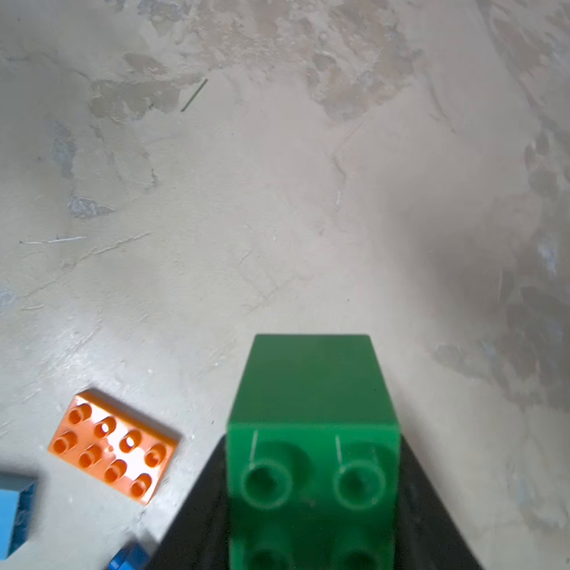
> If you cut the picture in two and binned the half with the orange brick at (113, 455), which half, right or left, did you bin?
left
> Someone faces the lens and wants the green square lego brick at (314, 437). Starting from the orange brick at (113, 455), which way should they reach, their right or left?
left
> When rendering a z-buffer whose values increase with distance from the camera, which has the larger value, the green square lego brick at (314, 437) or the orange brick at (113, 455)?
the orange brick
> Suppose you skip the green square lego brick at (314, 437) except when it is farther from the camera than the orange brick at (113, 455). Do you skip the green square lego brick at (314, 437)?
yes
